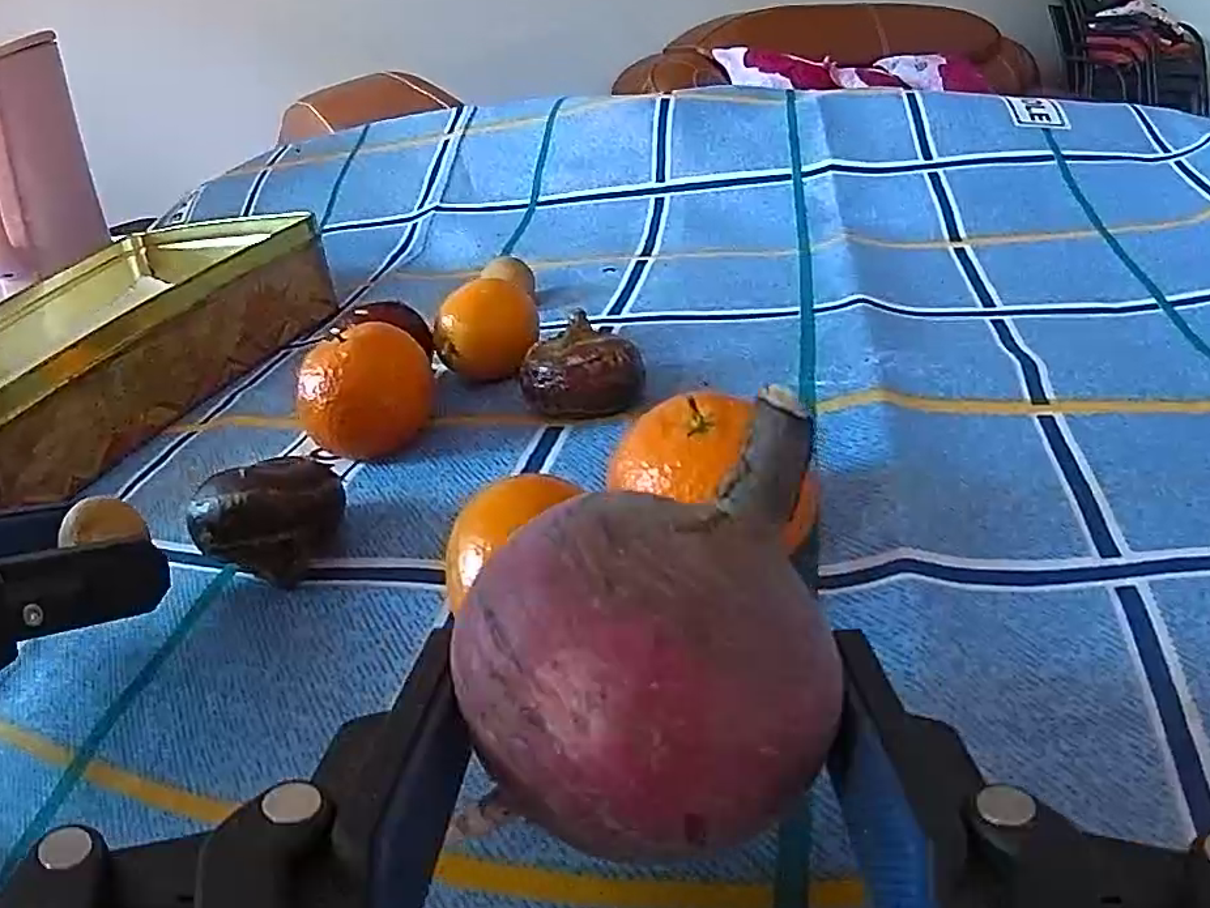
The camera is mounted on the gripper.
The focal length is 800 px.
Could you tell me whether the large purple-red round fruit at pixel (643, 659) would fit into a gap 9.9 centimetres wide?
Yep

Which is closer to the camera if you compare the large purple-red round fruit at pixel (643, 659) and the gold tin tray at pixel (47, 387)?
The large purple-red round fruit

